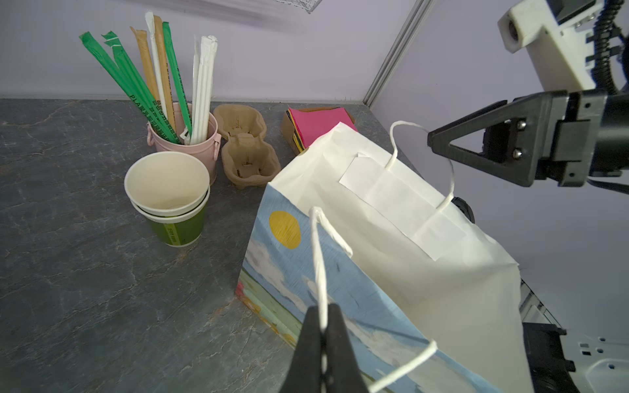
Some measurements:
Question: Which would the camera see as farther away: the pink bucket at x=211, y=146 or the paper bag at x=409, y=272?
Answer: The pink bucket is farther.

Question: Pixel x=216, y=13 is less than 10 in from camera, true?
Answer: no

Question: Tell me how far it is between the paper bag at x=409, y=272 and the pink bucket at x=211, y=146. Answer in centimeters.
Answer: Roughly 33.7 cm in a straight line.

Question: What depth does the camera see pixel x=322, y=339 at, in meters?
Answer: 0.074 m.

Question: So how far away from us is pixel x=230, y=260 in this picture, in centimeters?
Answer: Looks like 37.0 cm.

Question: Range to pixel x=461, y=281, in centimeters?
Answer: I'd say 23.4 cm.

